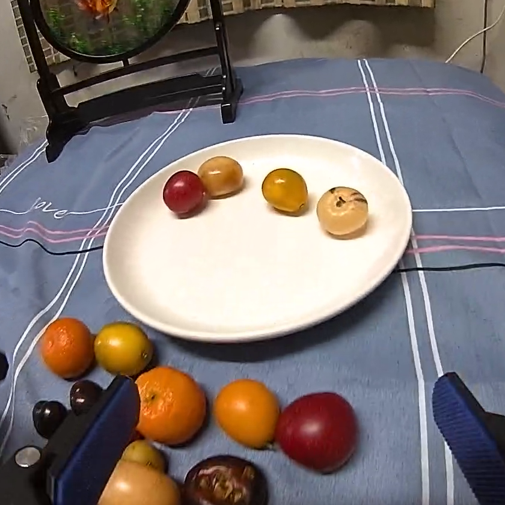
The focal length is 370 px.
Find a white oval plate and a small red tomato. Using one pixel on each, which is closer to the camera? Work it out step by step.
White oval plate: pixel (238, 271), depth ≈ 28.8 cm
Small red tomato: pixel (184, 192), depth ≈ 32.2 cm
Depths: 28.8 < 32.2
Closer: white oval plate
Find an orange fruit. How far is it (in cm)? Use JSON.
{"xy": [171, 398], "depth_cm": 18.6}
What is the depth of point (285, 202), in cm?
31.1
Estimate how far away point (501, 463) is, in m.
0.065
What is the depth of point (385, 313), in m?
0.247
